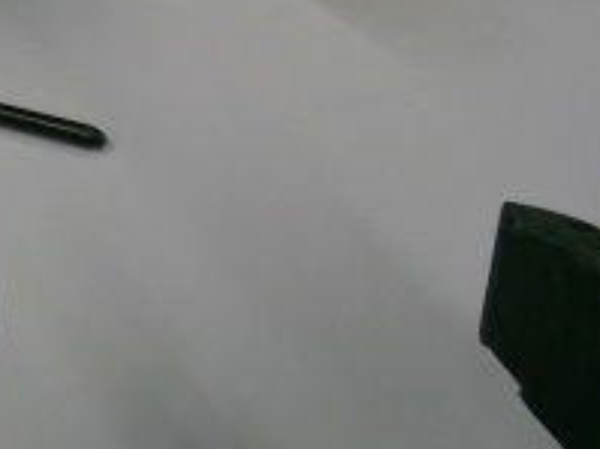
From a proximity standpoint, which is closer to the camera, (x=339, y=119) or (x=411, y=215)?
(x=411, y=215)

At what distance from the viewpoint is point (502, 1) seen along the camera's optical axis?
0.878ft

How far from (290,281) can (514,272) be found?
0.302ft

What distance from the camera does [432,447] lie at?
16.3 centimetres

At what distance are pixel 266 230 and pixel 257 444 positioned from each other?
0.06 m

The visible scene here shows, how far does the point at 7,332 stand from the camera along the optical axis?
0.541 ft

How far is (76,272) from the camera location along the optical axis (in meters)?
0.18

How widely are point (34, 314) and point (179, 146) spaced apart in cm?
7.1

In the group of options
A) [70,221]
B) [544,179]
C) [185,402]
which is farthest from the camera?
[544,179]

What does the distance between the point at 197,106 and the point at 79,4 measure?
2.99 inches

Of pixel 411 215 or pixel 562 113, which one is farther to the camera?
pixel 562 113

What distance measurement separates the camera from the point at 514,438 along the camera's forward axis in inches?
6.58

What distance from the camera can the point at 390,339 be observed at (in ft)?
0.58

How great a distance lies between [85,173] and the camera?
0.20 meters

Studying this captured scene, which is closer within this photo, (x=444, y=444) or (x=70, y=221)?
(x=444, y=444)

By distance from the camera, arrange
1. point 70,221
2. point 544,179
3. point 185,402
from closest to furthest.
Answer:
point 185,402
point 70,221
point 544,179

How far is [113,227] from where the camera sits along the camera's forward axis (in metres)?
0.19

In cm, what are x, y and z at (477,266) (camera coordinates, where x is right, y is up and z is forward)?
(4.7, -1.1, 19.4)

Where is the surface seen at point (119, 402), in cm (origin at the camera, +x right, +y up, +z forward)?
(-4.5, -4.4, 15.9)

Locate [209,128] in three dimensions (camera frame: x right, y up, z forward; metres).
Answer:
(-0.030, 0.032, 0.214)

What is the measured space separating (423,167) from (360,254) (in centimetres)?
4.0

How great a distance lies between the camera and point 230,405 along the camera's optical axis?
0.16m

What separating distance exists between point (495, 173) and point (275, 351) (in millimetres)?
92
